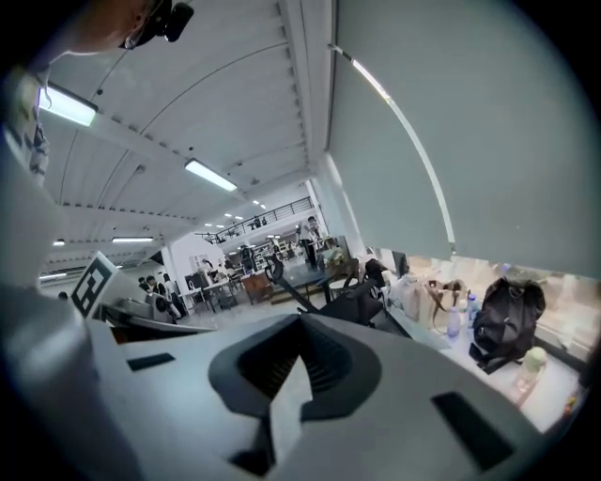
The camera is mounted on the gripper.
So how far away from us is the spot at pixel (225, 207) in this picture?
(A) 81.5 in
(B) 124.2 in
(B) 124.2 in
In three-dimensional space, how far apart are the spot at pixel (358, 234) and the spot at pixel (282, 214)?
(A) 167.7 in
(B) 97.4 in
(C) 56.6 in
(B) 97.4 in
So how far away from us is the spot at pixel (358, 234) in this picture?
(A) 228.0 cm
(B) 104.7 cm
(A) 228.0 cm
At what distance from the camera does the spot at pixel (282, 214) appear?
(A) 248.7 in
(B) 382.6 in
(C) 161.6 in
(C) 161.6 in
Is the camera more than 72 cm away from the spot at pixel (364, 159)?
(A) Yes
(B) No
(A) Yes
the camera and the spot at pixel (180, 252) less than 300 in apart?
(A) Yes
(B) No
(A) Yes
